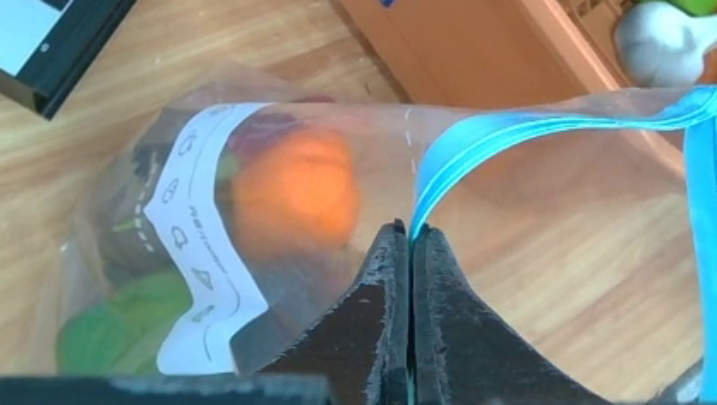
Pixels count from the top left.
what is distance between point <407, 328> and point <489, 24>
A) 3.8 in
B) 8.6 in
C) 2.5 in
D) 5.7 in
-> B)
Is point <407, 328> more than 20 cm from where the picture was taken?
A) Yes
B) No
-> B)
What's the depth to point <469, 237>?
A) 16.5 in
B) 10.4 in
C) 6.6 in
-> A)
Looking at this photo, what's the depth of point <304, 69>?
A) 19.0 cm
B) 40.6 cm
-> B)
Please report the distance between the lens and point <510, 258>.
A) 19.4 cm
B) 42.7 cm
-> B)
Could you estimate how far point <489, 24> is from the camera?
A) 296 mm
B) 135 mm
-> A)
